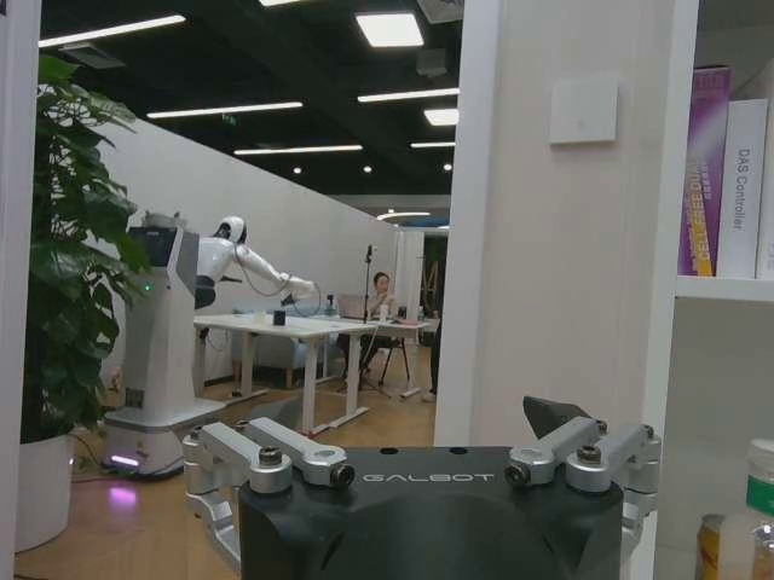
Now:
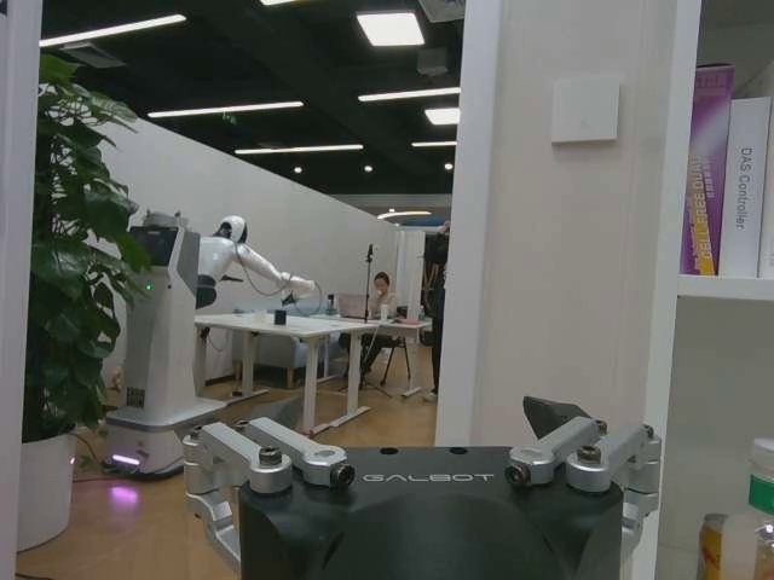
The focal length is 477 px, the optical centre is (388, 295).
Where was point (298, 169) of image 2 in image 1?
[297, 170]
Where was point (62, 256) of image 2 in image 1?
[61, 257]
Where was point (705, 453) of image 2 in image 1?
[703, 454]
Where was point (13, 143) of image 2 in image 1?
[12, 143]
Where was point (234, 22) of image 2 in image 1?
[233, 23]
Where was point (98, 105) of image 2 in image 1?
[97, 106]
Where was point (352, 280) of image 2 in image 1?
[351, 281]
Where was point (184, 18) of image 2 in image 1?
[184, 19]
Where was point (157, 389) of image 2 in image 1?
[156, 390]
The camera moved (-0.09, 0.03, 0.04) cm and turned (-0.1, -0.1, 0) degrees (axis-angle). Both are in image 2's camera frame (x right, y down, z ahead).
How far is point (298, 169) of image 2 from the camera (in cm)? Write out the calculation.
Match in image 1: (297, 170)
Lens distortion: small
With the camera's turn undone = (297, 170) rotated by (0.1, 0.1, 0) degrees = (298, 169)
Parallax in x = 298 - 298 = 0 px, too small to triangulate
Depth by eye: about 722.9 cm
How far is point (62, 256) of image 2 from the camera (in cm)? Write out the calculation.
Match in image 1: (61, 257)
Lens distortion: small
With the camera's turn undone = (61, 257) rotated by (0.1, 0.1, 0) degrees = (62, 256)
Parallax in x = 62 - 62 = 0 px, too small to triangulate
Depth by eye: about 159.2 cm
